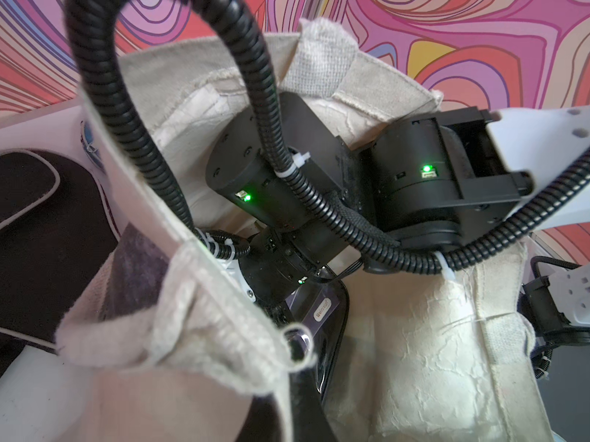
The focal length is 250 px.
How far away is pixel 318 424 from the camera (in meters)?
0.064

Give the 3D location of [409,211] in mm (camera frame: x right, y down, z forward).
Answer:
(61, -5, 136)

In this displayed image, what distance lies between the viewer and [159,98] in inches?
4.60

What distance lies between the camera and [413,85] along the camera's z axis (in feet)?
0.490

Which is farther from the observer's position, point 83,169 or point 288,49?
point 83,169

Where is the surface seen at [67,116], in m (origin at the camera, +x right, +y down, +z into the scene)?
(-0.364, -0.157, 0.375)

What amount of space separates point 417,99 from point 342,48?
0.199 feet

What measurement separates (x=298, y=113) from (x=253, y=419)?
12.1 cm

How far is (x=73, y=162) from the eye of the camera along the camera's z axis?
12.36 inches

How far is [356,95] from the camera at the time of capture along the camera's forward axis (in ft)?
0.510

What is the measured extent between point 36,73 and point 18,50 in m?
0.033

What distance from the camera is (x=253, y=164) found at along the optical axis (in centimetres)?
11.6

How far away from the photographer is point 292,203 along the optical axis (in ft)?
0.444

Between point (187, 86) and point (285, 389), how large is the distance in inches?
5.18

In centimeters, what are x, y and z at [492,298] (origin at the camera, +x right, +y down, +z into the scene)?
(15.8, 5.8, 20.7)

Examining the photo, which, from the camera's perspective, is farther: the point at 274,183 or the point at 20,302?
the point at 20,302

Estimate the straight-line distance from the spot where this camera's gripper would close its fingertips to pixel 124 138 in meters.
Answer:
0.090

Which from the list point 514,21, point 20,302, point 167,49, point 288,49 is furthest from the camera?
point 514,21

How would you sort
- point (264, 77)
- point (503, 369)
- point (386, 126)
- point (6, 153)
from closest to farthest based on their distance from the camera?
point (264, 77) < point (386, 126) < point (503, 369) < point (6, 153)

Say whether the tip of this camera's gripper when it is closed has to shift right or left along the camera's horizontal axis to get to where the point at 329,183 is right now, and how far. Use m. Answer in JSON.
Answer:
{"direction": "right", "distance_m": 0.022}

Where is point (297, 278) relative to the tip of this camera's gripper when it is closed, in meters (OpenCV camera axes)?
(0.006, -0.008, 0.095)

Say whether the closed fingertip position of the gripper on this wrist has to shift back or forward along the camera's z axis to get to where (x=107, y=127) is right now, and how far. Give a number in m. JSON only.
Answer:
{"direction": "back", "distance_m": 0.024}

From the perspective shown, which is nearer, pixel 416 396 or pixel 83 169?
pixel 416 396

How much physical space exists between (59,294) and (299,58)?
32.1cm

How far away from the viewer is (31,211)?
0.267 metres

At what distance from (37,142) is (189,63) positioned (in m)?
0.398

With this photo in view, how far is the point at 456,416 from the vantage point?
22.2cm
